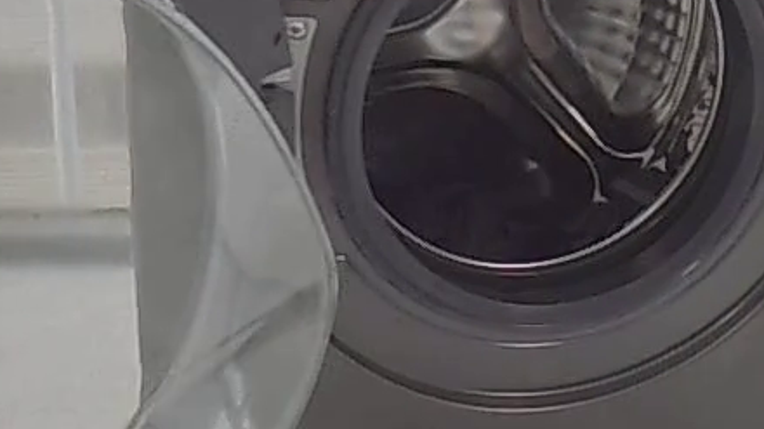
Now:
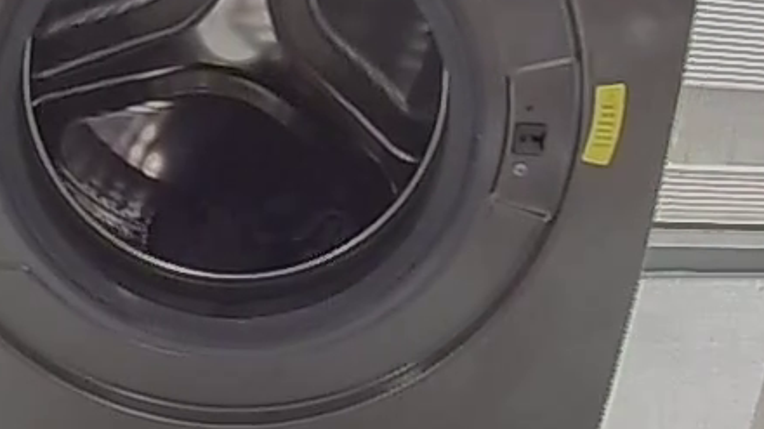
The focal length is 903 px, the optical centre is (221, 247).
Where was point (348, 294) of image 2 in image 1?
[645, 279]
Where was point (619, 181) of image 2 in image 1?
out of view
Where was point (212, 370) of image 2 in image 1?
[514, 356]
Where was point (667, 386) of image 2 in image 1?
out of view
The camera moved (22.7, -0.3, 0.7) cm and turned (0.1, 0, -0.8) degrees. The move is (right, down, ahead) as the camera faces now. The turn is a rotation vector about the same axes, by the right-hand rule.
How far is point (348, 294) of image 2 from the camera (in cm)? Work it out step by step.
In image 1: (645, 279)
Lens distortion: too large to triangulate
Depth by eye ~ 62.7 cm
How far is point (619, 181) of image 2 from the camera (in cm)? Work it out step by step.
In image 1: out of view, so can't triangulate
Depth by eye ~ 57.5 cm
